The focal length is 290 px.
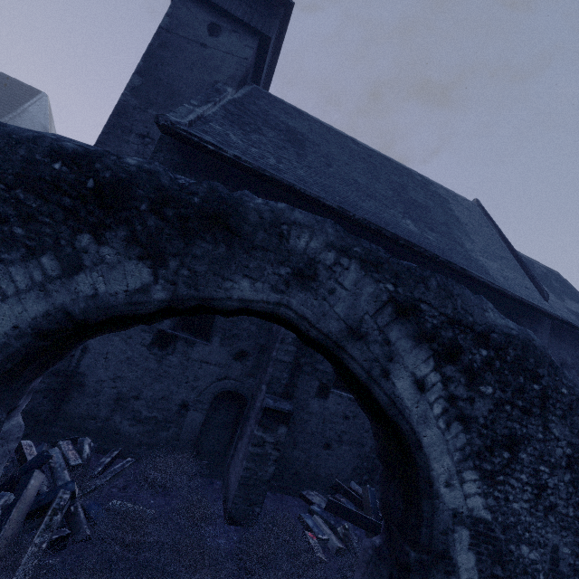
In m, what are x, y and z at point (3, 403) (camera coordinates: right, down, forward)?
(-2.72, 1.09, 2.75)

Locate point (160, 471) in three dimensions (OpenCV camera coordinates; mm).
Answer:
(-2515, 3557, 5648)

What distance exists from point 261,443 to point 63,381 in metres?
4.28

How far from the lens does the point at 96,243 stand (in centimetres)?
277

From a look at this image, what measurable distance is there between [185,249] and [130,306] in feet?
2.46

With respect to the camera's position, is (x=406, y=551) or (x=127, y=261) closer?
(x=127, y=261)

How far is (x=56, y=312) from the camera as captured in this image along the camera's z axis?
8.74 feet

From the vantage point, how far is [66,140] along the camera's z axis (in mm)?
2926

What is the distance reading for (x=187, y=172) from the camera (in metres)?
7.14

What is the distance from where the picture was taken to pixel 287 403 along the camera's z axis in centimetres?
591

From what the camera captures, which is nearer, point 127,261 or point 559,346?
point 127,261

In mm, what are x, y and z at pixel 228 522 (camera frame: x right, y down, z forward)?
(-1114, 4250, 5281)

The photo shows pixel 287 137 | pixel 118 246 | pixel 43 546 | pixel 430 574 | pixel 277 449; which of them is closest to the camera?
pixel 118 246

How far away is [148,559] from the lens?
3488mm

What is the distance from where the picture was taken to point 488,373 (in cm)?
341

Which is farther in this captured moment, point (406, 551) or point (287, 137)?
point (287, 137)

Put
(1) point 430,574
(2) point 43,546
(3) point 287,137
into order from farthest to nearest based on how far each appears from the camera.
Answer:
(3) point 287,137
(2) point 43,546
(1) point 430,574

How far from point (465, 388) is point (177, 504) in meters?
4.87

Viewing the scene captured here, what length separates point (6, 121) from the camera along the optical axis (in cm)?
1420

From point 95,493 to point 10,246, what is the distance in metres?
4.19

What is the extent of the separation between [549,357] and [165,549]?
223 inches

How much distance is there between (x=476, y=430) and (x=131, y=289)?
4.02 metres

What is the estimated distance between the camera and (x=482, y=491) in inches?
127
